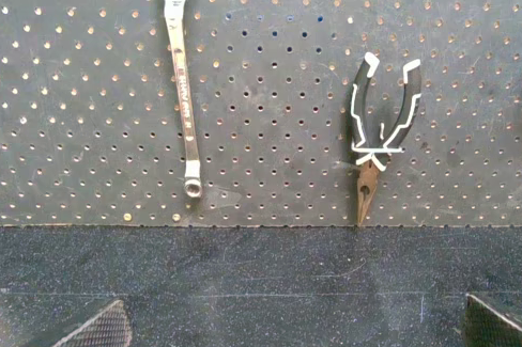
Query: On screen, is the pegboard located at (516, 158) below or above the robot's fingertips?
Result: above
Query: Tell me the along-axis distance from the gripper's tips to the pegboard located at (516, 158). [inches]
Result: 10.9in
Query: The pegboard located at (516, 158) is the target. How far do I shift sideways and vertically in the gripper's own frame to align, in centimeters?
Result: right 21.9cm / down 5.5cm
